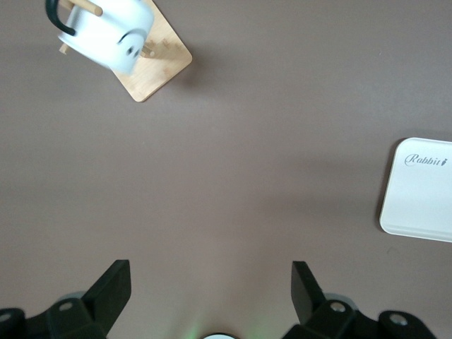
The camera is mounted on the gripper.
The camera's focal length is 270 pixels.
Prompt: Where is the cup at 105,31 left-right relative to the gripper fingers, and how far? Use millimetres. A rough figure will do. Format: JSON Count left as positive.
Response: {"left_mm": 131}

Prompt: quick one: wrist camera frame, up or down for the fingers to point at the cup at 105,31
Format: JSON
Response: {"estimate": "up"}

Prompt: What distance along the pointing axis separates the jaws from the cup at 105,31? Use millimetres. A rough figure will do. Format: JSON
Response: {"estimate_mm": 167}

